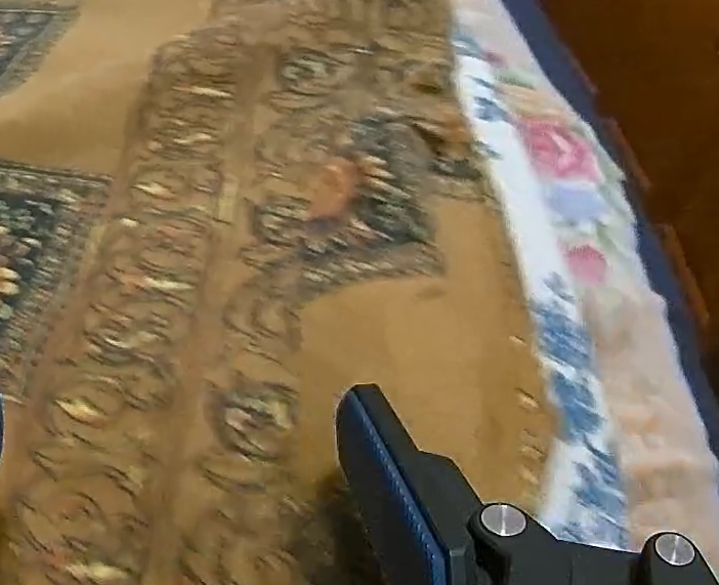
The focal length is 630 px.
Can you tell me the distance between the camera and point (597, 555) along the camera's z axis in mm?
83

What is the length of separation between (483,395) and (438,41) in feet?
0.507

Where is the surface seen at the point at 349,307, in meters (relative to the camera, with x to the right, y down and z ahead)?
(-0.003, 0.004, 0.181)

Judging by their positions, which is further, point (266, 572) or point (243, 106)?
point (243, 106)

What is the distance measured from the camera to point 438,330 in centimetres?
18.1

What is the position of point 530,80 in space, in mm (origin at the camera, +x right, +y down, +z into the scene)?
(259, -290, 858)

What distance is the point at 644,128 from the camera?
4.672 ft

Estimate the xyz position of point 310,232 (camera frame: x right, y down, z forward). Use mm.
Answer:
(-15, -19, 199)

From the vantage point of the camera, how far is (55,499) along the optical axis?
5.17 inches

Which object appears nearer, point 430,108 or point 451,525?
point 451,525

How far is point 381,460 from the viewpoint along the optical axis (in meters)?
0.098

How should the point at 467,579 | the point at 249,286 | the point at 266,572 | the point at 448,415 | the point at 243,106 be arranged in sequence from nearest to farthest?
the point at 467,579 < the point at 266,572 < the point at 448,415 < the point at 249,286 < the point at 243,106

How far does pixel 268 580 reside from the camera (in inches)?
4.99

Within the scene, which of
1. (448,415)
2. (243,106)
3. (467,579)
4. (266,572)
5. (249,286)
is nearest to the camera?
(467,579)

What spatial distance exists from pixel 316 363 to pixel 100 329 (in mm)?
60

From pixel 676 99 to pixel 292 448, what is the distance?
1430 millimetres

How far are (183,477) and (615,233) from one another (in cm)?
64.7

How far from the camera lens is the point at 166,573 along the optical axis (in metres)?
0.125

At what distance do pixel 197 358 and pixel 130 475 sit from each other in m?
0.038

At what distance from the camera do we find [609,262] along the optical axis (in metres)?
0.645

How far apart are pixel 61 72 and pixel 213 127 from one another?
8.3 centimetres

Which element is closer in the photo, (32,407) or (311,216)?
(32,407)

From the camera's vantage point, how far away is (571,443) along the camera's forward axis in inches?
7.04
